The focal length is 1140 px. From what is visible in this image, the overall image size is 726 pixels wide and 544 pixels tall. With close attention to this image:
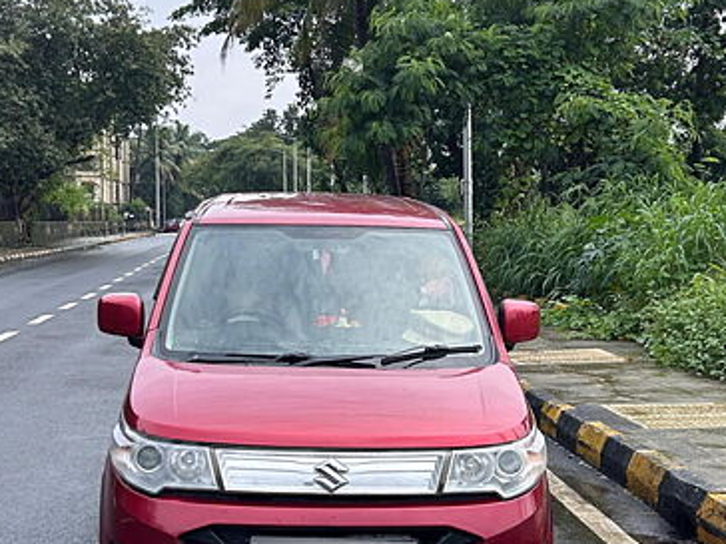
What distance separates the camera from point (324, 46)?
28.7m

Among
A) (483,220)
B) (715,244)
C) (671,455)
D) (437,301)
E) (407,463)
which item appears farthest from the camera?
(483,220)

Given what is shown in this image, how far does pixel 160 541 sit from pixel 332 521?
0.50m

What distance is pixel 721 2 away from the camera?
23403mm

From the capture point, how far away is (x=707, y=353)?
956 centimetres

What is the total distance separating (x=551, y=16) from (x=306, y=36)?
10.6m

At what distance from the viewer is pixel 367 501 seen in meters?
3.27

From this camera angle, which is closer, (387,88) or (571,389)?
(571,389)

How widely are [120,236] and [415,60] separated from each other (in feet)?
203

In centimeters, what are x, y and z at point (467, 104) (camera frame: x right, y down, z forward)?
(145, -233, 1587)

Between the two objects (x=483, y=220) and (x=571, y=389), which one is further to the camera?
(x=483, y=220)

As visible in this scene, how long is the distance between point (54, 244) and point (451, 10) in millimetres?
39360

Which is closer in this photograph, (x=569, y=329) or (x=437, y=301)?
(x=437, y=301)

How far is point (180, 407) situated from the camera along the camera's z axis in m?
3.50

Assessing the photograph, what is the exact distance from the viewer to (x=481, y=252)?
16.7m

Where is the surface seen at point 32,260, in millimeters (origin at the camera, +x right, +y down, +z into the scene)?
(-10820, -389, 36889)

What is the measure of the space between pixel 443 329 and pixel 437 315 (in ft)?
0.29

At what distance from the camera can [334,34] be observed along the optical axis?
26.7 meters

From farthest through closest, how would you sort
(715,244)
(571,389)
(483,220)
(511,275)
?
(483,220), (511,275), (715,244), (571,389)

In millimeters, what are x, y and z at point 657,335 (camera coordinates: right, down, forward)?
(2686, 581, 10591)

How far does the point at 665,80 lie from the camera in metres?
22.5

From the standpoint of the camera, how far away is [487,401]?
369 centimetres

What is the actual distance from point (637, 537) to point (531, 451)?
2016mm
